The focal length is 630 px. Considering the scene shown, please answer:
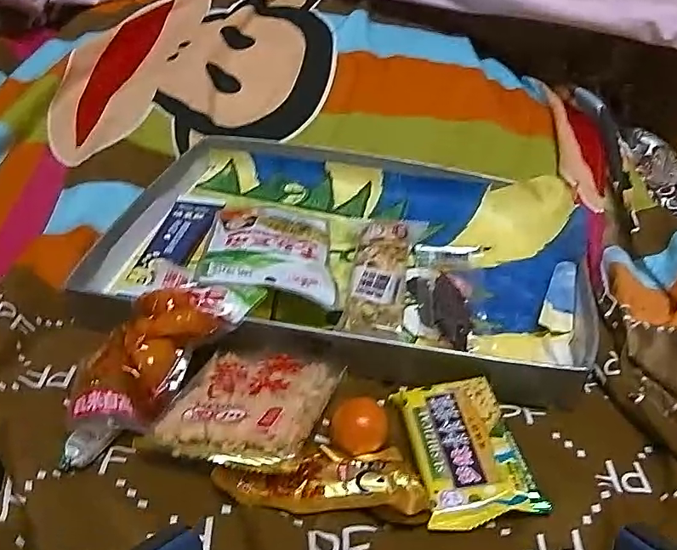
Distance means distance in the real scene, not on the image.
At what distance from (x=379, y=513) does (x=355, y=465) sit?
32 mm

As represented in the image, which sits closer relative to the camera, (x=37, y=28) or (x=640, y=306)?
(x=640, y=306)

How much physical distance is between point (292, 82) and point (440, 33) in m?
0.210

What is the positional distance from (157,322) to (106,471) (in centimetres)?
9.3

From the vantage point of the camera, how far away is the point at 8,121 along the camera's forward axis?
0.554 meters

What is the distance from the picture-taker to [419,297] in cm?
45.5

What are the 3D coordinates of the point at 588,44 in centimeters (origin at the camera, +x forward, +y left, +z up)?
(88.1, -36.9, 36.7)

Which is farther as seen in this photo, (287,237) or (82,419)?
(287,237)

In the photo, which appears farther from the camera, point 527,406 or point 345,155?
point 345,155

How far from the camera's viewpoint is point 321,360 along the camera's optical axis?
1.209 feet

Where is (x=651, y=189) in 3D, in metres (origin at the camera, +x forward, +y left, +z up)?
(0.595, -0.316, 0.097)

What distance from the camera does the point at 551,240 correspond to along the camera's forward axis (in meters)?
0.505

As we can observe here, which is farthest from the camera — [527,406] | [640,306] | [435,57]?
[435,57]

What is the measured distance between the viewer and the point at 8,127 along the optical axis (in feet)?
1.807

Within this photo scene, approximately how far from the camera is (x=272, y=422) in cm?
29.1

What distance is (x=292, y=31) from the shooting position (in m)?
0.698

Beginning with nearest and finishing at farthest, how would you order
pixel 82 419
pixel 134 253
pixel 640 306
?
1. pixel 82 419
2. pixel 640 306
3. pixel 134 253

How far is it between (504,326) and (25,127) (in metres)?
0.491

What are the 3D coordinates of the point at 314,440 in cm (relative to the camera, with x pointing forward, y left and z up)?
(32.9, 1.4, -8.7)

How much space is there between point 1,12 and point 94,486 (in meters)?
0.833

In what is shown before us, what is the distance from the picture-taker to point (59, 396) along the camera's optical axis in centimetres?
32.7

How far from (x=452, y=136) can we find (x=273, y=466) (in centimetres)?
43.3

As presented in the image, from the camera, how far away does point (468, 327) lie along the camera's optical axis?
0.412 meters
